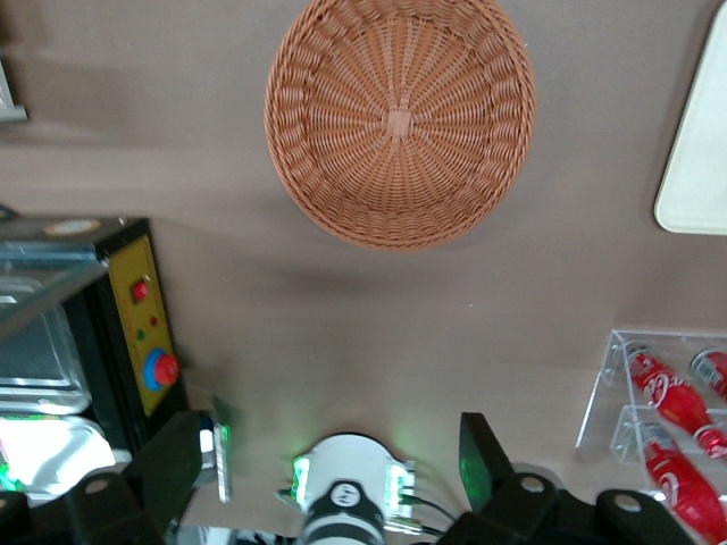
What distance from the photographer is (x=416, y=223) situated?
1.799 feet

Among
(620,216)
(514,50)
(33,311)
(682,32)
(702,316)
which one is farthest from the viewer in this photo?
(702,316)

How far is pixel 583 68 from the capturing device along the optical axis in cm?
49.5

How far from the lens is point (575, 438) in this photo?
704 mm

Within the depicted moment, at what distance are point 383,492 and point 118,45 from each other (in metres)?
0.687

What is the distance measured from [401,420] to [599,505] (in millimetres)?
640

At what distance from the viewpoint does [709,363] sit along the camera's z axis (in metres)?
0.610

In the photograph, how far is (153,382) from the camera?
23.66 inches

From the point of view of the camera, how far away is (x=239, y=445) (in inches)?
29.66

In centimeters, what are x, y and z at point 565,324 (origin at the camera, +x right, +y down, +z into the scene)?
(28.2, 6.5, 62.4)

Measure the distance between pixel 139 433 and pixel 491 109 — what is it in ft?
1.995

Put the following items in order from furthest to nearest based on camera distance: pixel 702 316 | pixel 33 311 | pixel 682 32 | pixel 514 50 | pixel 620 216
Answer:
pixel 702 316
pixel 620 216
pixel 682 32
pixel 514 50
pixel 33 311

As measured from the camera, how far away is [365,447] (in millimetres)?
691

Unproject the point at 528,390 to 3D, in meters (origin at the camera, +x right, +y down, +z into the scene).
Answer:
(0.248, 0.171, 0.673)

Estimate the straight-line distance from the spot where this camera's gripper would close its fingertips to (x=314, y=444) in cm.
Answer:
62.9

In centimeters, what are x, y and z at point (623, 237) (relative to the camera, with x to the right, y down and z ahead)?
(33.3, -5.3, 56.9)

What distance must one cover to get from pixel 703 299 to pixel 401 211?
1.416 feet

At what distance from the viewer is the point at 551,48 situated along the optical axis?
0.489m

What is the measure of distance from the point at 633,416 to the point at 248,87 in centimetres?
63.4

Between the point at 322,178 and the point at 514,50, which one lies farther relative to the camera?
the point at 322,178

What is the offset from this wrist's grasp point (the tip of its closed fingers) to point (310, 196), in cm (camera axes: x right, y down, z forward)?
(-5.4, -14.9, 36.2)

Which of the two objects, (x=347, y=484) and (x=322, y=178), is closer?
(x=322, y=178)

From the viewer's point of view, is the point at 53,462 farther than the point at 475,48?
Yes

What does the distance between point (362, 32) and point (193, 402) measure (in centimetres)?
60.1

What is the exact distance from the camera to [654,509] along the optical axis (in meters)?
0.094

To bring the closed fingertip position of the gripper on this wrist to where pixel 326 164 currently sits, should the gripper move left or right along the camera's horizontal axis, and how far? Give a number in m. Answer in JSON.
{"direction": "left", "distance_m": 0.037}

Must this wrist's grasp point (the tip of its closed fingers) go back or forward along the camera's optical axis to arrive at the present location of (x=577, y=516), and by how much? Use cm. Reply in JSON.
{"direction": "back", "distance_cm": 6.4}
